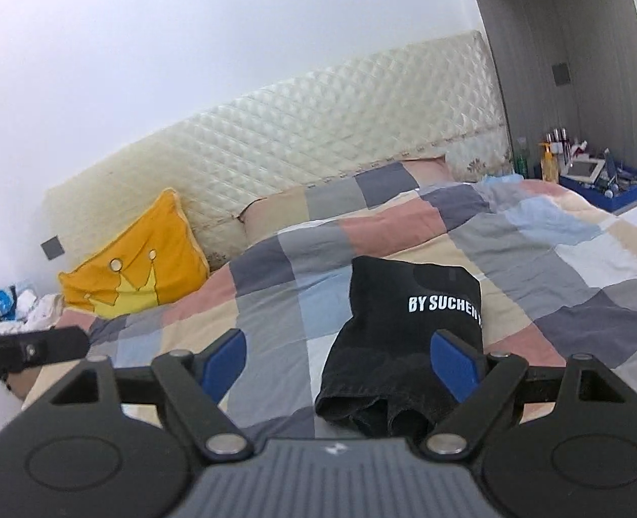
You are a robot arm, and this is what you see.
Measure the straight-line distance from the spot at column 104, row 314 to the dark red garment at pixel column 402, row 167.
This image doesn't seem to have a dark red garment in it.
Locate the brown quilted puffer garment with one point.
I don't see the brown quilted puffer garment anywhere in the frame.
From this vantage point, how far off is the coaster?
I don't see a coaster.
